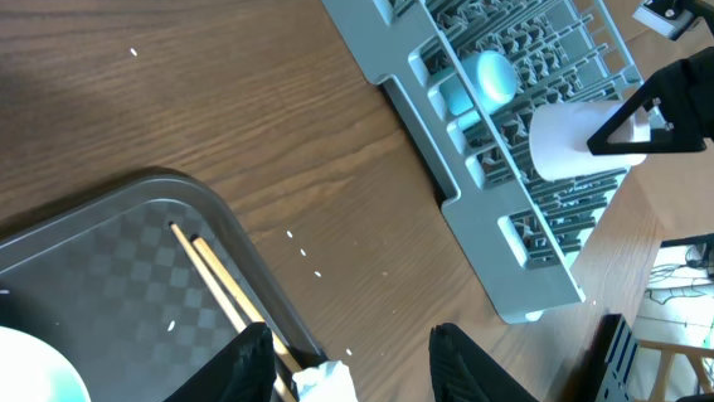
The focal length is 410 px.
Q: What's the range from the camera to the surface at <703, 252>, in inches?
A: The camera is 109.0 in from the surface at <703, 252>.
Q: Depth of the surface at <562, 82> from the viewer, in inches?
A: Looks like 25.8 in.
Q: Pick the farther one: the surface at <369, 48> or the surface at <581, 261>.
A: The surface at <581, 261> lies farther out.
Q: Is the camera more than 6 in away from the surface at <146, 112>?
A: yes
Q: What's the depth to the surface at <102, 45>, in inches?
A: Maybe 11.7 in.
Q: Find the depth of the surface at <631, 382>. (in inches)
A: About 22.8 in.
